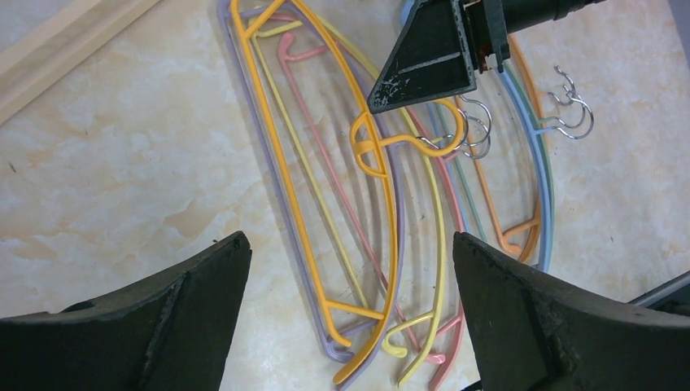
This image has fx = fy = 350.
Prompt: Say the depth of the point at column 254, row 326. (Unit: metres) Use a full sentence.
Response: In this image, the depth of the point at column 254, row 326 is roughly 0.313m.

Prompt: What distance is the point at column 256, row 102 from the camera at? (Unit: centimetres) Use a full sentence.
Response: The estimated depth of the point at column 256, row 102 from the camera is 33.7cm.

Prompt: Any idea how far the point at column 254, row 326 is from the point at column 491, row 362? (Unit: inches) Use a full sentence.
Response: A straight line from the point at column 254, row 326 to the point at column 491, row 362 would be 9.8in long.

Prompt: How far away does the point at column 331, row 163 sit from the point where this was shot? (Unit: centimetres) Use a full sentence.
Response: From the lens, the point at column 331, row 163 is about 35.3cm away.

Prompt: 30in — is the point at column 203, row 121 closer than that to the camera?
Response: yep

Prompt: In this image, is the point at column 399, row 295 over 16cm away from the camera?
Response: yep

